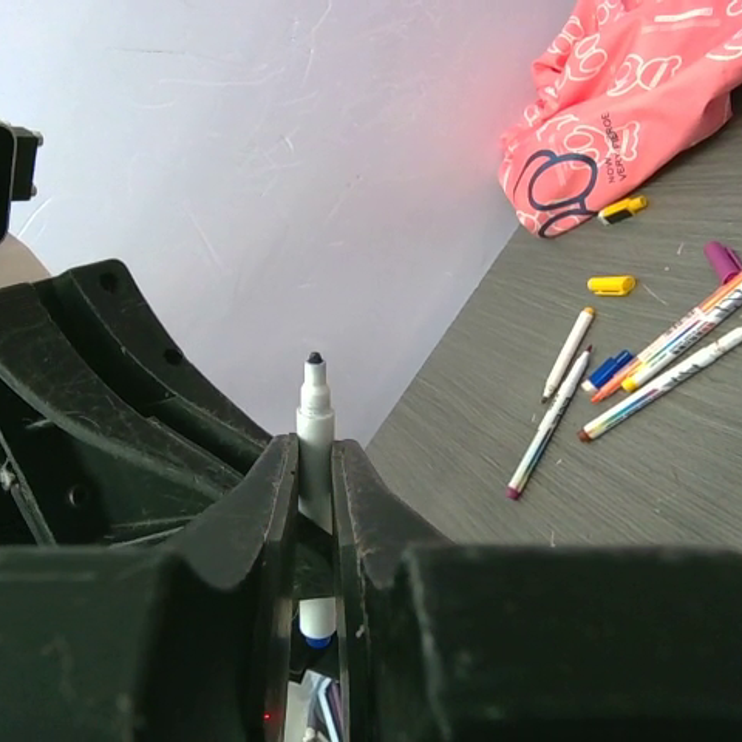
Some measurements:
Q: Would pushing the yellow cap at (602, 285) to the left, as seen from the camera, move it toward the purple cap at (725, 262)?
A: no
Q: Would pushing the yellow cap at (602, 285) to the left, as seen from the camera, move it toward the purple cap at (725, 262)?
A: no
